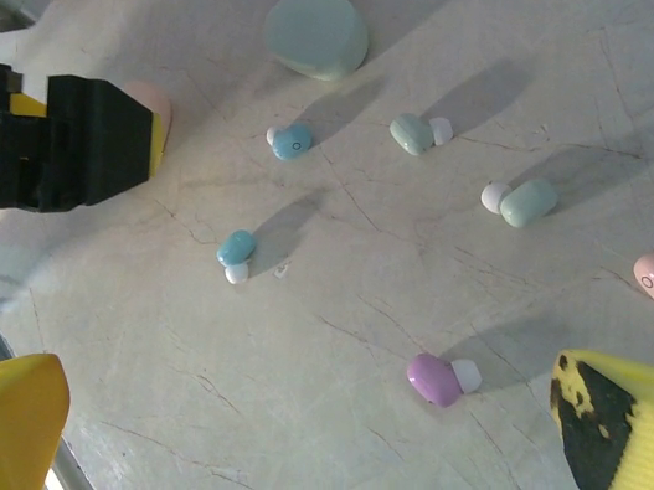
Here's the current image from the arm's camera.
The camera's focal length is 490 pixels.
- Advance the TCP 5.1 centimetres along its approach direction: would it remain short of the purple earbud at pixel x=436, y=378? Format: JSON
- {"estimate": true}
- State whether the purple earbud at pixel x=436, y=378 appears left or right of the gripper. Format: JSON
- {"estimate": "right"}
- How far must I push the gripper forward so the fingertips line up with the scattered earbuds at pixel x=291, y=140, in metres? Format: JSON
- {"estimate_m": 0.172}
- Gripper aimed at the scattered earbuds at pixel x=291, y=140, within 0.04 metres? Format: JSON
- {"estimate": true}
